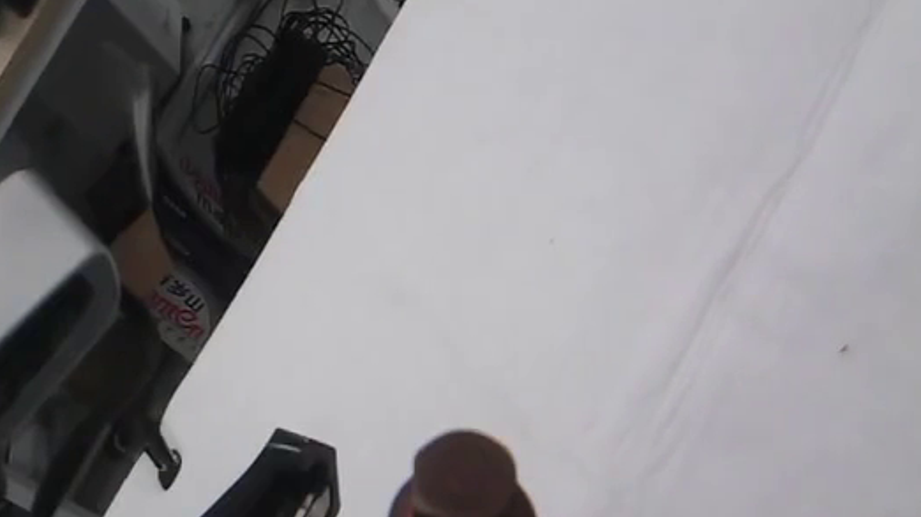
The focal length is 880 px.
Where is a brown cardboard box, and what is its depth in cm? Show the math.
Pixel: (320, 110)
Edge pixels: (267, 200), (344, 69)
Size in pixels = √((344 − 267)² + (200 − 69)²) = 152 px
Actual size ≈ 29.5 cm
Depth = focal length × actual size ÷ size in pixels = 880 × 29.5 ÷ 152 = 170.8 cm
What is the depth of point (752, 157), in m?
0.439
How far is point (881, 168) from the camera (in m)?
0.397
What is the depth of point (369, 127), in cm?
62.8
